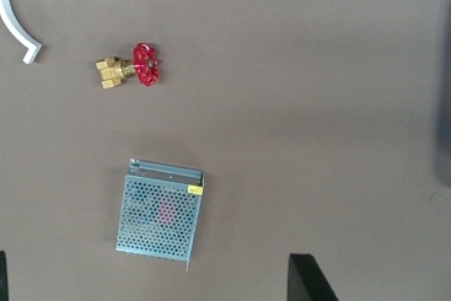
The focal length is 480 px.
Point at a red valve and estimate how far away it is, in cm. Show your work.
Location: (146, 70)
Edge pixels: (146, 43), (146, 85)
Span in pixels = 85 - 43 = 42 px
Actual span ≈ 5.0 cm
Depth = focal length × actual span / span in pixels = 480 × 5.0 / 42 = 57.1 cm
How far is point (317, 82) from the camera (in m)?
0.597
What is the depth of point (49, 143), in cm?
63.3
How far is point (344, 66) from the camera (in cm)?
59.0
